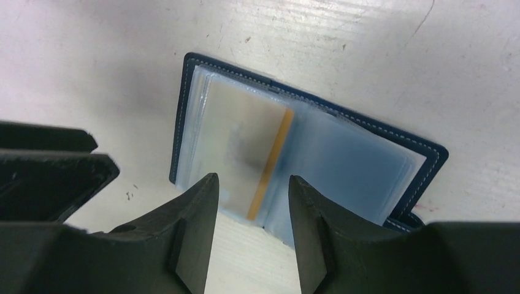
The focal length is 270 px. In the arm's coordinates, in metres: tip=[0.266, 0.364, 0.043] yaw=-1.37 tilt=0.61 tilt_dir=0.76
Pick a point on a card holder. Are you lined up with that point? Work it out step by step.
Card holder: pixel (260, 133)
Going straight down, the gripper lands at: (264, 163)
Gap right in the picture ≈ -0.003 m
Gap up in the picture ≈ 0.019 m
Picture right, in the arm's axes = (cos(yaw), sin(yaw)) = (cos(-1.37), sin(-1.37)) = (0.199, -0.980)
Picture up, in the arm's axes = (-sin(yaw), cos(yaw)) = (0.980, 0.199)
Move = gap right × picture right + gap up × picture up = -0.003 × (0.199, -0.980) + 0.019 × (0.980, 0.199) = (0.018, 0.007) m
Target = tip + move = (0.266, 0.364) + (0.018, 0.007) = (0.284, 0.371) m
Distance to move = √(0.018² + 0.007²) = 0.019 m
Lined up (within 0.02 m)? 0.019 < 0.02, so yes
